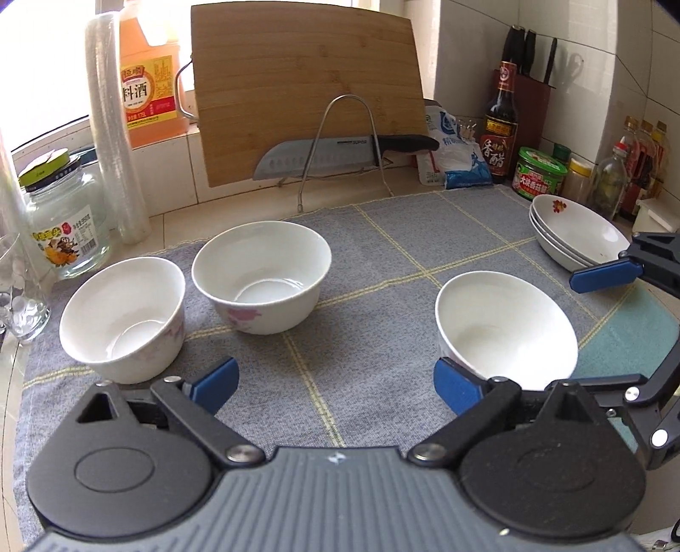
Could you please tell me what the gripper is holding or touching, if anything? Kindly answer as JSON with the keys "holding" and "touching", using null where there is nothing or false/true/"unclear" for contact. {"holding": null, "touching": "unclear"}
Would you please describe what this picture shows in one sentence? The picture shows a kitchen counter covered with a grey cloth, with white bowls, a cutting board, a knife and various bottles and jars on it, and black robotic gripper parts with blue pads in the foreground.
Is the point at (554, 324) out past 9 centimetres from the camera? Yes.
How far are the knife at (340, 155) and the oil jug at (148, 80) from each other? ~29.1 centimetres.
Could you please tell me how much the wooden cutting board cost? I'm sorry, but the photo doesn't show what the cutting board cost, so I can't tell.
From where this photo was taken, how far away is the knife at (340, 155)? ~40.7 centimetres.
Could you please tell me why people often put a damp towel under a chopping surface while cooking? A damp towel helps keep the chopping surface from slipping while food is being cut.
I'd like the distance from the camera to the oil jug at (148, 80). ~29.8 centimetres.
